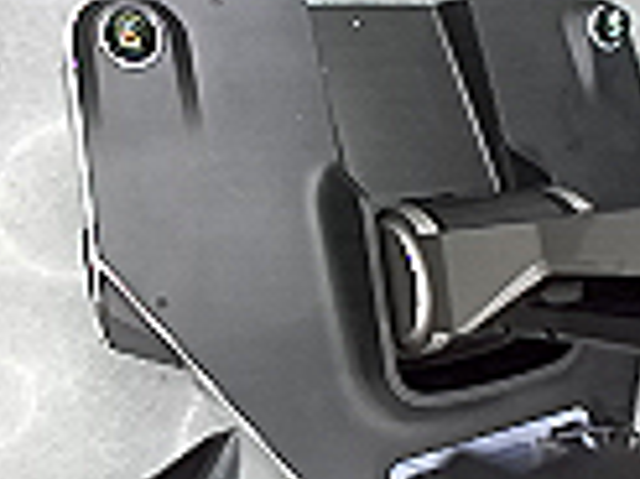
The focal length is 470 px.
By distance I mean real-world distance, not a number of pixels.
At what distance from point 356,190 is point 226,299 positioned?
14.5 centimetres

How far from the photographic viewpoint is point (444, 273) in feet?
1.120

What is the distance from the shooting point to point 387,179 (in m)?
0.498

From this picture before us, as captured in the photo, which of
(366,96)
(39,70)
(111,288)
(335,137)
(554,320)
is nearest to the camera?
(554,320)

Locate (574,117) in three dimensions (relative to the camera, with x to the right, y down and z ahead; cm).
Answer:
(28.8, -13.9, 54.3)

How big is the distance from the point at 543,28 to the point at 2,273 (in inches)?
29.97

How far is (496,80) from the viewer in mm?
525

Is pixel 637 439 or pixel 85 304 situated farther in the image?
pixel 85 304

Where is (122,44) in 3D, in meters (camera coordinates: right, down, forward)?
(-0.166, -0.164, 0.392)

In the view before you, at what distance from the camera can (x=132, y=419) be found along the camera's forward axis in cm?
67.7

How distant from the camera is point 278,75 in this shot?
44.7cm

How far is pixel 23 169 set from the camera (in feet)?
2.128

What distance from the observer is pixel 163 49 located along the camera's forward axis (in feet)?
1.360

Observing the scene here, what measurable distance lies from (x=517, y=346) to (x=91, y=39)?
0.496 metres

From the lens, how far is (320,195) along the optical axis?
0.428m

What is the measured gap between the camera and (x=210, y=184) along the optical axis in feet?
1.355

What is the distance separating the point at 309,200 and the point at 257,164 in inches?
2.26

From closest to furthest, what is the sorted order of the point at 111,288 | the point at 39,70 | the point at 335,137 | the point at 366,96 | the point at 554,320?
the point at 554,320, the point at 111,288, the point at 335,137, the point at 366,96, the point at 39,70

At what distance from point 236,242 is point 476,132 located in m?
0.307

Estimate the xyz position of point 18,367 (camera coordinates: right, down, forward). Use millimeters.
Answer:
(-417, 176, 640)

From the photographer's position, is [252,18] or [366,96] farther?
[366,96]

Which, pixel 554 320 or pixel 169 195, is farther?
pixel 169 195

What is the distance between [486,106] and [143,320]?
1.384 ft
